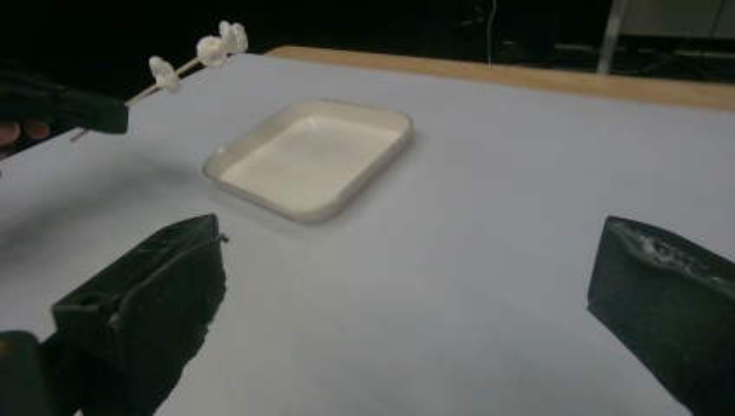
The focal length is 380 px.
Question: Guess how far the white square tray located at (392, 118) is from the lens. (in metres)
Answer: 0.352 m

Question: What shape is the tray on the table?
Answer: Roughly square with rounded corners

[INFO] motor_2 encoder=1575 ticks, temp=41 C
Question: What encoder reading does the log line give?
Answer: 1575 ticks

Question: Camera distance of pixel (172, 144)? (in metres)
Answer: 0.418 m

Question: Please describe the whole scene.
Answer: An empty, shallow off-white tray sits on a pale table surface with a wooden edge at the back. Two dark gripper jaws reach in from the lower left and lower right. At the upper left, another dark gripper holds a thin stick with white, puffy pieces on it.

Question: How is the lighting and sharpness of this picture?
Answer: The picture is rather dim and slightly soft, with a dark background.

